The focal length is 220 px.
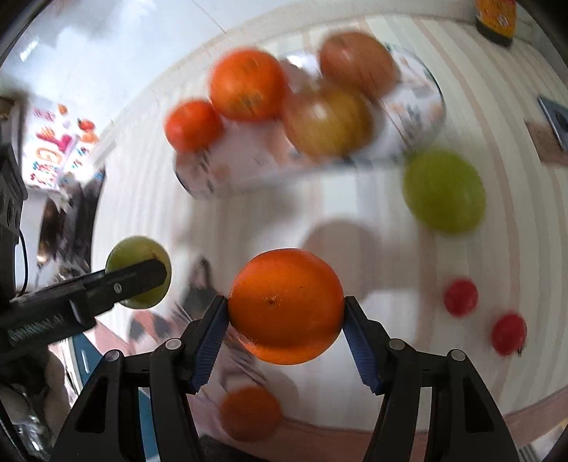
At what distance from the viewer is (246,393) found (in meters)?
0.141

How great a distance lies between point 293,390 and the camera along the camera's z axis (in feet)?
0.493

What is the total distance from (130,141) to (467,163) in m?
0.557

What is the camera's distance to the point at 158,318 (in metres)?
0.235

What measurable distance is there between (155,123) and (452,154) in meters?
0.446

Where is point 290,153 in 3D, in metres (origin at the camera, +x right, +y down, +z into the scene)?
(0.006, -0.065, 0.181)

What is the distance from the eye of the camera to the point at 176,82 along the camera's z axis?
12.62 inches

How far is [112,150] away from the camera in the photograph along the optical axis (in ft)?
1.453

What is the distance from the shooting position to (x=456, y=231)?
0.334ft

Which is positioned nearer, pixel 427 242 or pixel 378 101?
pixel 427 242

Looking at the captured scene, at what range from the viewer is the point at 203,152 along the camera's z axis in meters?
0.229

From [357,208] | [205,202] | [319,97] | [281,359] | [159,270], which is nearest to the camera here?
[281,359]

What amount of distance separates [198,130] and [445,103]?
0.764ft

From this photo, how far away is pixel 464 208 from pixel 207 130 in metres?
0.224

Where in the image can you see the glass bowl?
[423,116]

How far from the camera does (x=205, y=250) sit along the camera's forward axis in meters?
0.215

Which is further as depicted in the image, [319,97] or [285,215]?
[285,215]

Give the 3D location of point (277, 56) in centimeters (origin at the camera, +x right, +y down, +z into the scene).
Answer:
(-0.9, -23.1, 23.0)
